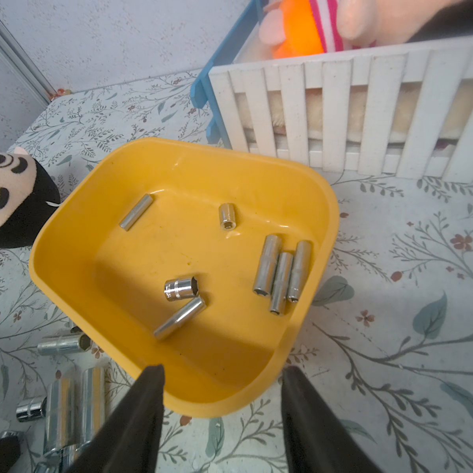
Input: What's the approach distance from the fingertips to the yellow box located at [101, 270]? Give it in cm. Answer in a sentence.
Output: In the pointing direction, the distance still to close between the jaws and the yellow box is 17.6 cm.
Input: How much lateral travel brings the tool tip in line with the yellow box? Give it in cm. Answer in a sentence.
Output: Centering the tool tip on the yellow box calls for a sideways translation of 13.0 cm to the left.
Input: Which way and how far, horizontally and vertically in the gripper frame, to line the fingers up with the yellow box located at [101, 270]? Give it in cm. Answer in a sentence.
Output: To line the gripper up with the yellow box located at [101, 270] in its own frame, it should move 13.0 cm to the left and 7.5 cm down.
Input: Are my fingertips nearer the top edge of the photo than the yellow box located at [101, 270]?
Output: No.
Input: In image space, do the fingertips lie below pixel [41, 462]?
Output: No.
